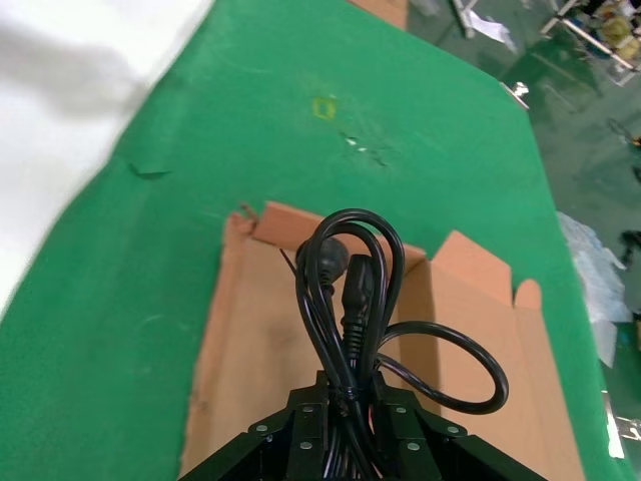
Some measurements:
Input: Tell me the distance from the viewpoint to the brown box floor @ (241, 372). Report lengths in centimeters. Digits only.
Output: 32.8
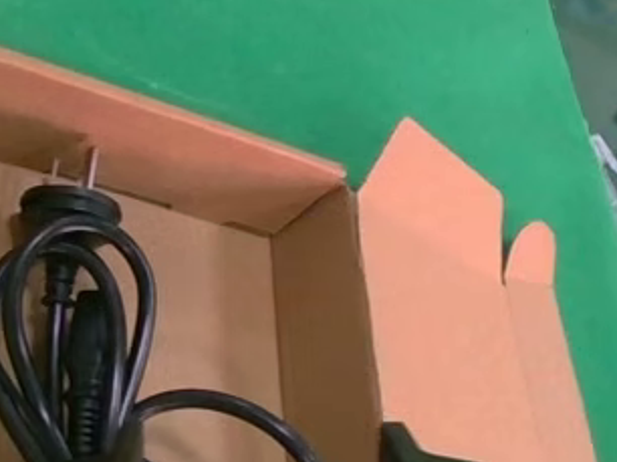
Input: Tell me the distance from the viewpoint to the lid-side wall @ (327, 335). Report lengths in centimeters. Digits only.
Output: 34.1
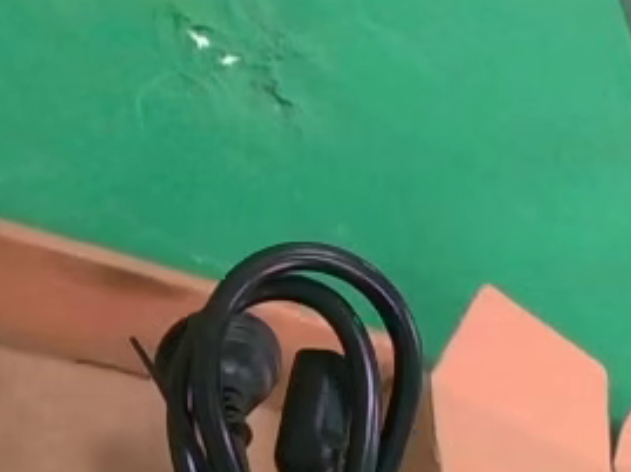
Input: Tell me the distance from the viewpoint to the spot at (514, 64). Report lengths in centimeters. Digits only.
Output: 63.6
